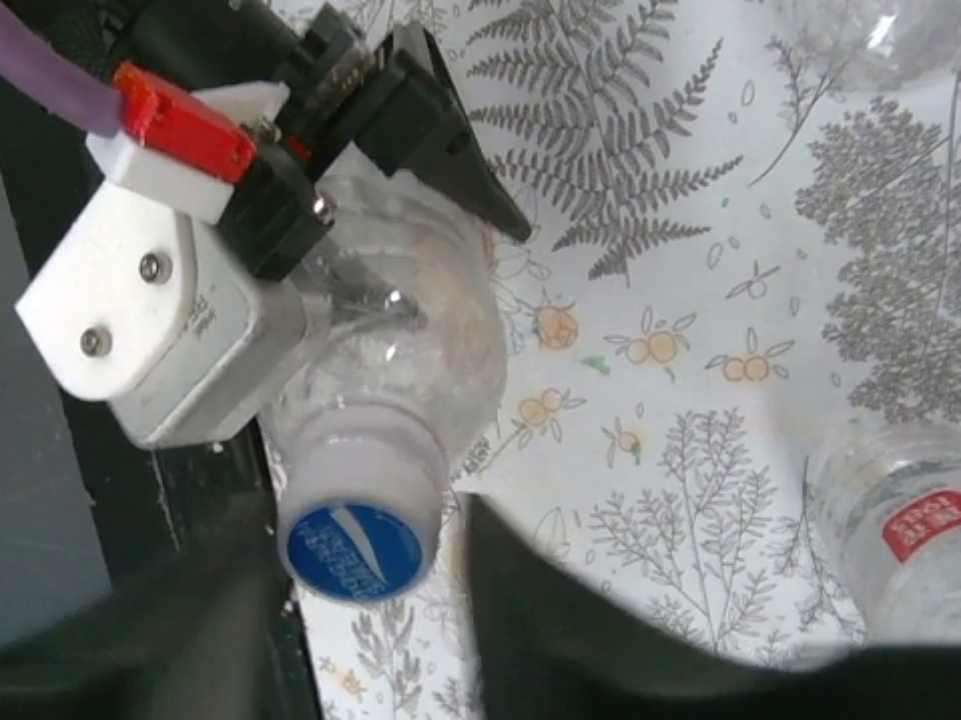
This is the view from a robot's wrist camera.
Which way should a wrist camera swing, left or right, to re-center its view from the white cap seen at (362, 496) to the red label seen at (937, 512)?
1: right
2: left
1
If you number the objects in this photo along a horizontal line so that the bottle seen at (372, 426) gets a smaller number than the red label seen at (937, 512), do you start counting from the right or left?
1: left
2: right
1
